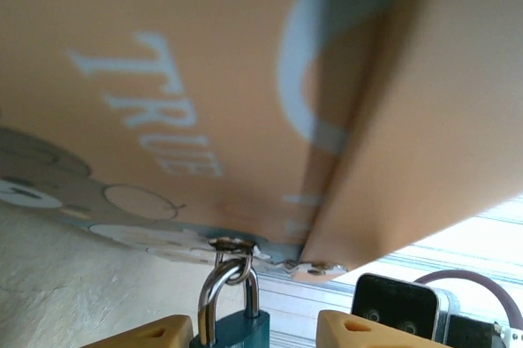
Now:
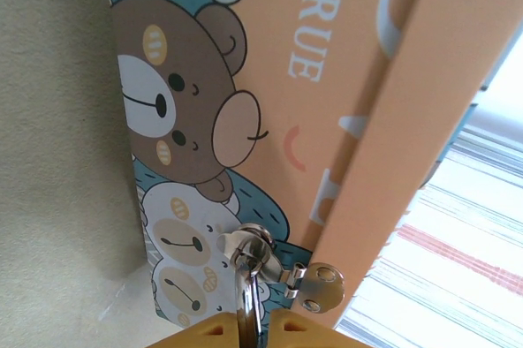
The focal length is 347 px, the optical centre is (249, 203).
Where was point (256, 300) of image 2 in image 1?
moved
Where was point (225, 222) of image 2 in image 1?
moved
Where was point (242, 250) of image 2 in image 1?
moved
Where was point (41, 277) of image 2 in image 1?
out of view
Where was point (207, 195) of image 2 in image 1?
moved
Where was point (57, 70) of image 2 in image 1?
out of view
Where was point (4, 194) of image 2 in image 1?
out of view
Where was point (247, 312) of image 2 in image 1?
moved
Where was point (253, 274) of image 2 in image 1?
moved
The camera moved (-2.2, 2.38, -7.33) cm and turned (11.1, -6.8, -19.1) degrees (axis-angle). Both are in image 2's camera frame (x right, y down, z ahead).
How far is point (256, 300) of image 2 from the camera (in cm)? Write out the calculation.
Match in image 1: it moved, so can't triangulate
Estimated depth: about 8.7 cm
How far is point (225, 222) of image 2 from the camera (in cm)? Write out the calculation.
Match in image 1: it moved, so can't triangulate
Estimated depth: about 10.4 cm
